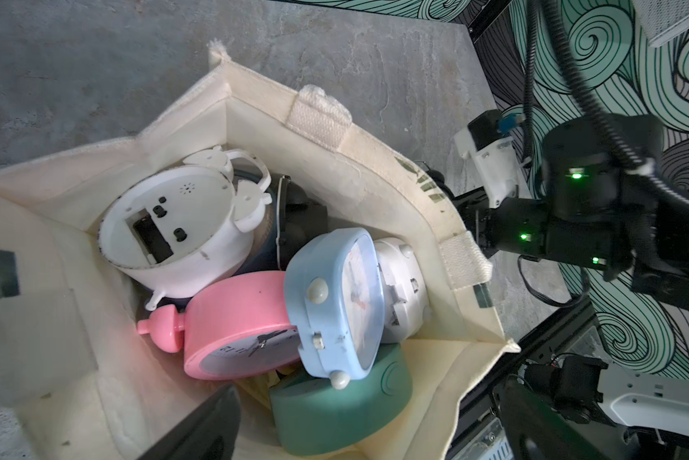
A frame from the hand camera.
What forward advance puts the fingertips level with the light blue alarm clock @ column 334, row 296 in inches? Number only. 2.7
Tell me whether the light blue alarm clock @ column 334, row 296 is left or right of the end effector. left
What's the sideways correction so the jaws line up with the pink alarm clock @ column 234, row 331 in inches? left by 3.5
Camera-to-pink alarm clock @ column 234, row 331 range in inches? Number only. 6.9
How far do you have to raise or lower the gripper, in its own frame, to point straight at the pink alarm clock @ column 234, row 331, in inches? down by 1.7
